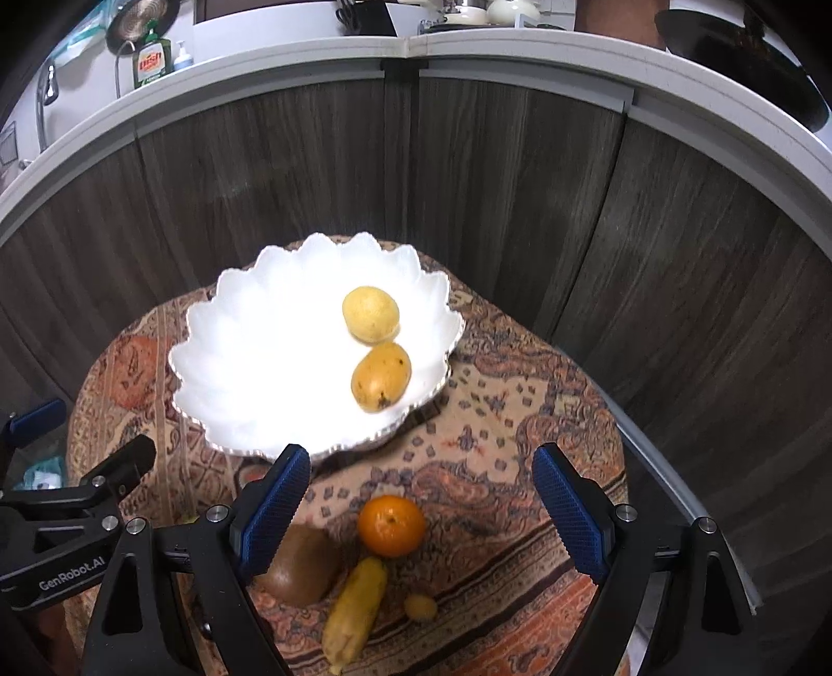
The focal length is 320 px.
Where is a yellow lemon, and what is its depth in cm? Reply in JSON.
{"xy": [371, 313], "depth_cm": 31.2}
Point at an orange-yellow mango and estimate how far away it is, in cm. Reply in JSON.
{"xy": [381, 376], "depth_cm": 26.5}
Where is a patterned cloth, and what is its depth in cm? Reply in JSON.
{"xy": [520, 416], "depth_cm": 28.9}
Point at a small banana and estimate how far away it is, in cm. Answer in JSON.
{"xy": [354, 611], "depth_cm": 16.0}
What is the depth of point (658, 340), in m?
0.269
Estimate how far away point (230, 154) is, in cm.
34.3
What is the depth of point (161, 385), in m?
0.290
